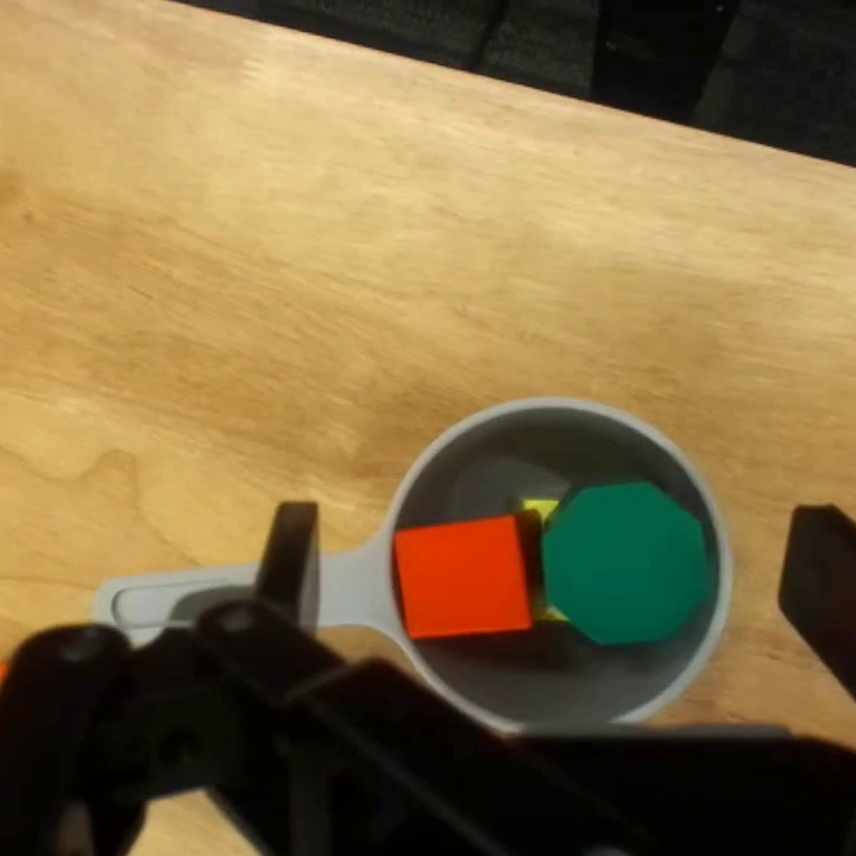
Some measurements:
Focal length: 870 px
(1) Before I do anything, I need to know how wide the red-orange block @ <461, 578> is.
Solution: 32 mm
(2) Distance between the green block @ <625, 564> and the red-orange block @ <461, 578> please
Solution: 40 mm
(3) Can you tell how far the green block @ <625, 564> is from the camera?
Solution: 212 mm
